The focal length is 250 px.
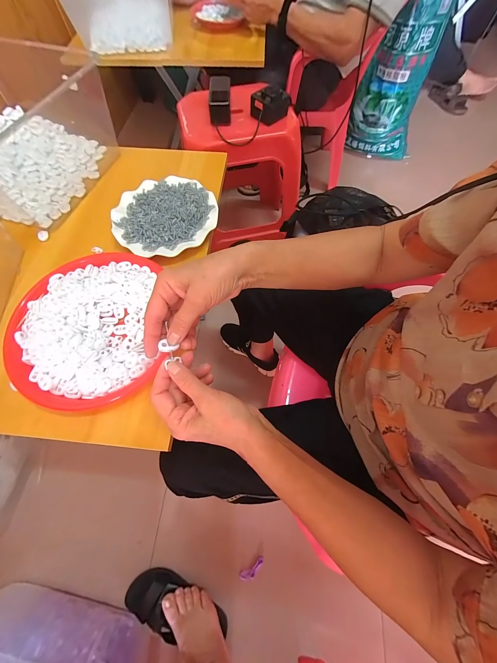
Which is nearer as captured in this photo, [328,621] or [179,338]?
[179,338]

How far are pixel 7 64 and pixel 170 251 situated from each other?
49.6 cm

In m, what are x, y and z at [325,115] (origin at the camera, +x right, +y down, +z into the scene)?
(0.285, -0.800, 0.911)

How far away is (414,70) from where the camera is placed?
0.97m

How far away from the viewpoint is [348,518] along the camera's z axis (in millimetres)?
232

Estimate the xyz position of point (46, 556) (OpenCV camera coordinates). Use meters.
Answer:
(-0.534, 0.594, 0.650)

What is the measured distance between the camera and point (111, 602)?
1.977ft

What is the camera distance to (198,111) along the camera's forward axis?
2.147 ft

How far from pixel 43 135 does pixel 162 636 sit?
1122 millimetres

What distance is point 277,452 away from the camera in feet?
0.81

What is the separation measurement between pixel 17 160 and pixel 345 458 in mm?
821

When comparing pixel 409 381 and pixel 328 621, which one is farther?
pixel 328 621

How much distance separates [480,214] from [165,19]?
1.03 metres

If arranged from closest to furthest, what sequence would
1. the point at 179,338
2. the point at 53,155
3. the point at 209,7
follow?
the point at 179,338 → the point at 53,155 → the point at 209,7

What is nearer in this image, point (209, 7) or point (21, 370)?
point (21, 370)

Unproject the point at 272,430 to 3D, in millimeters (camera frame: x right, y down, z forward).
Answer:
(26, 105, 261)

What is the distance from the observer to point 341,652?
1.923ft

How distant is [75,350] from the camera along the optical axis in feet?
1.09

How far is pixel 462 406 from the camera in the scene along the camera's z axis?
20.2 cm

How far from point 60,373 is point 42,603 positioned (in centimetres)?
70.2

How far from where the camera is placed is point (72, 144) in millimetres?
515

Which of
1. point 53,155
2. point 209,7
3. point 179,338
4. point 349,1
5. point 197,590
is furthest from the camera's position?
point 209,7

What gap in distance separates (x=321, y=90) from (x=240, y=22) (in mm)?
320
